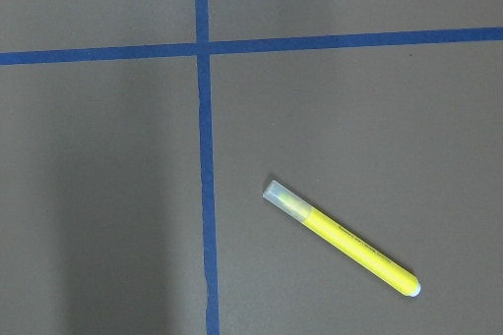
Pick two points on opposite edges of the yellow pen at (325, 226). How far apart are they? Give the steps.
Physical size: about 13.7 cm
Edge pixels: (267, 186), (419, 292)
Apparent size = sqrt((419 - 267)^2 + (292 - 186)^2) = 185 px
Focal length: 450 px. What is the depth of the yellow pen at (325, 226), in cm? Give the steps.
Depth = focal length * physical size / apparent size = 450 * 13.7 / 185 = 33.3 cm
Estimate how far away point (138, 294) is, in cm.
36.1
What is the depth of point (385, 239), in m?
0.35
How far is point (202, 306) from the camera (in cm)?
35.8
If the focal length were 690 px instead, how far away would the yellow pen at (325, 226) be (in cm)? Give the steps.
Depth = focal length * physical size / apparent size = 690 * 13.7 / 185 = 51.1 cm
